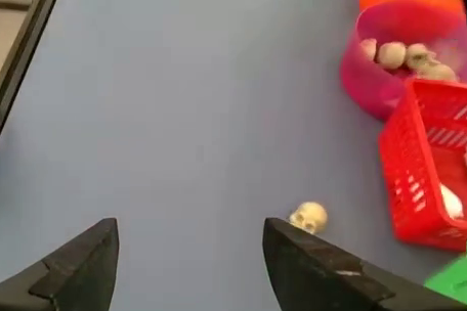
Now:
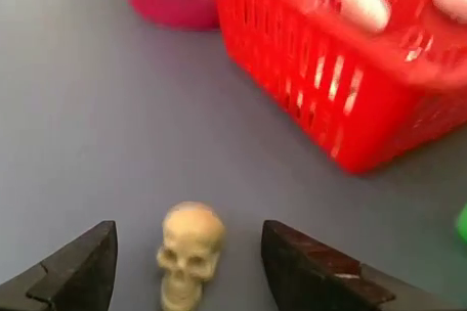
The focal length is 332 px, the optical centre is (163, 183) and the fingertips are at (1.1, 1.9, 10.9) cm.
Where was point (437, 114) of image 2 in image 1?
[452, 237]
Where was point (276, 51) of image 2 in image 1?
[402, 162]
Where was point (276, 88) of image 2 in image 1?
[390, 178]
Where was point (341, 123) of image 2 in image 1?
[409, 214]
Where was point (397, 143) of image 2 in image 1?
[428, 239]
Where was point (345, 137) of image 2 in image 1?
[406, 221]
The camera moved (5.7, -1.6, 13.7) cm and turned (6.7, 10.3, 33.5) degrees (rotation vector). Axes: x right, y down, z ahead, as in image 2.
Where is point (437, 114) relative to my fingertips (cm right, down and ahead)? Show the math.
Match in image 1: (452, 237)
Lens distortion: small
With the camera's turn undone = (452, 237) rotated by (-6.7, -10.3, -33.5) degrees = (357, 133)
Disparity in x = 357 − 437 = -80 px
Pixels from centre = 357 − 163 = 194 px
Depth = (focal length × move right − pixels from centre × move ahead) / disparity = (332 × 5.7 − 194 × 13.7) / (-80) = (1892.4 − 2657.8) / (-80) = -765.4 / (-80) = 9.6 cm
Right of the camera ≈ 8.1 cm
Down from the camera ≈ -2.0 cm
From the fingertips = (right, down, depth) − fingertips = (8.1, -2.0, 9.6) − (1.1, 1.9, 10.9) = (7.0, -3.9, -1.3) cm
If I closed now, would that point be between the fingertips? no
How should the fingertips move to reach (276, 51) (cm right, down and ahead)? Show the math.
Match in image 1: (402, 162)
Lens distortion: small
With the camera's turn undone = (402, 162) rotated by (-6.7, -10.3, -33.5) degrees = (286, 101)
Disparity in y = 101 − 51 = 50 px
Pixels from centre = 101 − 183 = -82 px
Depth = (focal length × move down − pixels from centre × move ahead) / disparity = (332 × (-1.6) − (-82) × 13.7) / 50 = (-531.2 − (-1123.4)) / 50 = 592.2 / 50 = 11.8 cm
Right of the camera = (x − centre x) × depth / focal length = (276 − 163) × 11.8 / 332 = 4.0 cm
Down from the camera = (y − centre y) × depth / focal length = (51 − 183) × 11.8 / 332 = -4.7 cm
From the fingertips = (right, down, depth) − fingertips = (4.0, -4.7, 11.8) − (1.1, 1.9, 10.9) = (2.9, -6.6, 0.9) cm
If I closed now, would that point be between the fingertips? no
